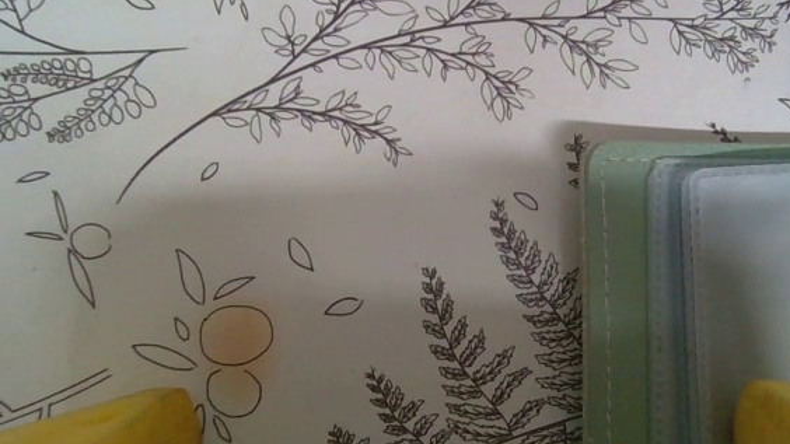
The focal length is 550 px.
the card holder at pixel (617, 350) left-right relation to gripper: right
